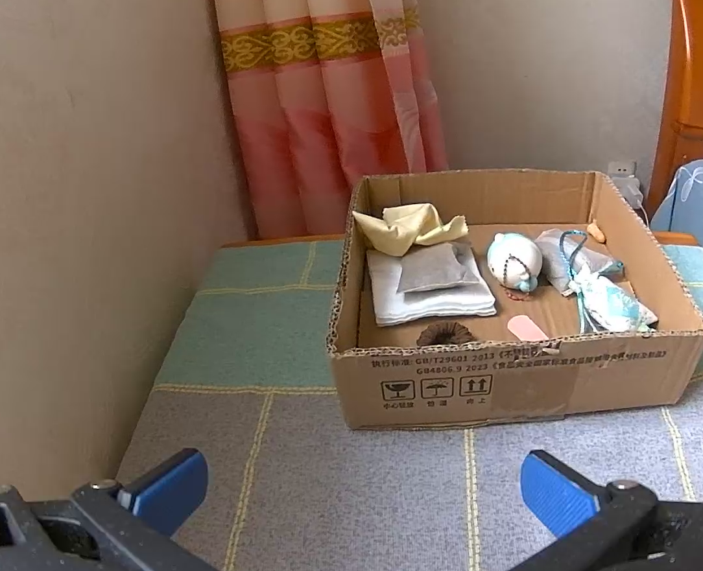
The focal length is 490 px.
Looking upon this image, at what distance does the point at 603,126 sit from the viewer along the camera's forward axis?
3.524 ft

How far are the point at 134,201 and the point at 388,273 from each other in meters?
0.249

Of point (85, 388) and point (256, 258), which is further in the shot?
point (256, 258)

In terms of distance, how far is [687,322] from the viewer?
0.280m

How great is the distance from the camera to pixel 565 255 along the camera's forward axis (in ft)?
1.286

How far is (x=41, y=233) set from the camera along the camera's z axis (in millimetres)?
287

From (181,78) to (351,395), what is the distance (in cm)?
45.8

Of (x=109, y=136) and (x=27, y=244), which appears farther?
(x=109, y=136)

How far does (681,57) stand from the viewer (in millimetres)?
797

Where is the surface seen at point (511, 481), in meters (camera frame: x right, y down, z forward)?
(0.102, 0.123, 0.276)

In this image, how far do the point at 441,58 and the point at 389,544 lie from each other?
1032mm

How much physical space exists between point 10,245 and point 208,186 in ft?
1.249

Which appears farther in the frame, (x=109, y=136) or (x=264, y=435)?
(x=109, y=136)

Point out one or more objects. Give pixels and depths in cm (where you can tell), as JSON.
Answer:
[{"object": "wall", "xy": [13, 196], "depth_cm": 25.6}, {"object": "round white-and-teal plush", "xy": [513, 262], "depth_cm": 37.1}, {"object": "brown scrunchie", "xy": [445, 334]}, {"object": "yellow cloth", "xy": [408, 227], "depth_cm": 41.7}, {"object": "pink curtain", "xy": [331, 78], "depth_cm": 66.8}, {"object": "open cardboard box", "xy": [506, 380], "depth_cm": 28.3}]

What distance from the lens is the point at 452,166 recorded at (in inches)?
46.17

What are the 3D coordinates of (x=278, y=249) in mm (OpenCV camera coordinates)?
(-79, -39, 522)

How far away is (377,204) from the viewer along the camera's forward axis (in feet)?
1.597

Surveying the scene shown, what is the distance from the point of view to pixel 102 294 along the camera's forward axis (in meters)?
0.359
